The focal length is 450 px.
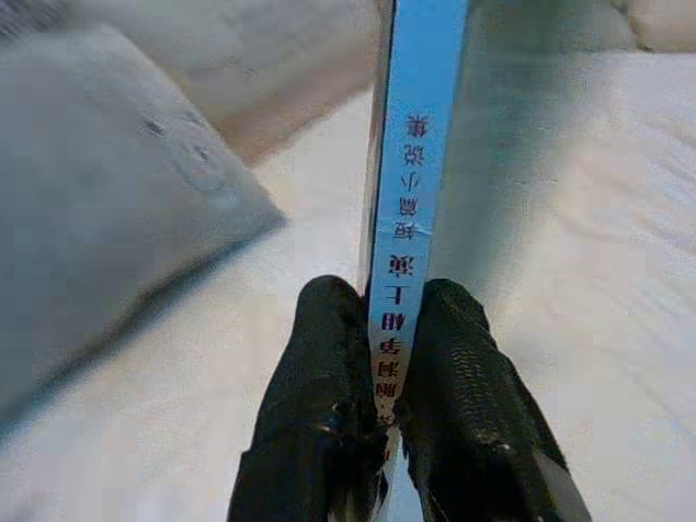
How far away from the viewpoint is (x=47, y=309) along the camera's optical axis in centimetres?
29.4

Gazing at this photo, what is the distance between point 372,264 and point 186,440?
0.269 meters

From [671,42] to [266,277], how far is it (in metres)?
0.895

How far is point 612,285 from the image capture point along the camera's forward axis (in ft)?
1.205

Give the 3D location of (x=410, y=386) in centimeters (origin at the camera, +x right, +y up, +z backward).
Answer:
(1.1, -2.2, -7.9)

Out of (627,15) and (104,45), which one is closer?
(104,45)

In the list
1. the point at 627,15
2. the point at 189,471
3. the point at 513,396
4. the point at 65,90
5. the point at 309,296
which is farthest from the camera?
the point at 627,15

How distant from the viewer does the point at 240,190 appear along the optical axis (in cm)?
41.8

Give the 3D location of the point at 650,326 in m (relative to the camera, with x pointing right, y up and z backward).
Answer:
(0.224, -0.048, -0.331)

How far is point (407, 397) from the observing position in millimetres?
79

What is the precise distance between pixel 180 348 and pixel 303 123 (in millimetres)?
454

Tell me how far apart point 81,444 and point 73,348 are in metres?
0.066

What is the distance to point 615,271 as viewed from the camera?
380mm

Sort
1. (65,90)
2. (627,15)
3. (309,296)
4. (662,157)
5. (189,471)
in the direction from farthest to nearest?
(627,15)
(662,157)
(65,90)
(189,471)
(309,296)

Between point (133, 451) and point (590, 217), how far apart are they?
44.2 cm

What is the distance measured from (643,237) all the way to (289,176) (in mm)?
390

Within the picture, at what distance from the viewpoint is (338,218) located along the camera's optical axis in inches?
18.88

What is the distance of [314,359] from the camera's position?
6.8 centimetres

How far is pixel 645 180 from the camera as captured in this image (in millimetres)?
486

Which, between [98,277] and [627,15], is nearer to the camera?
[98,277]

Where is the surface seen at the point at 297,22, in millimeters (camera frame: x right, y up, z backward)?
(-79, 371, -690)

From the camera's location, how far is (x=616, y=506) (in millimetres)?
240

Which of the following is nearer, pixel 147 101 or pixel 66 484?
pixel 66 484
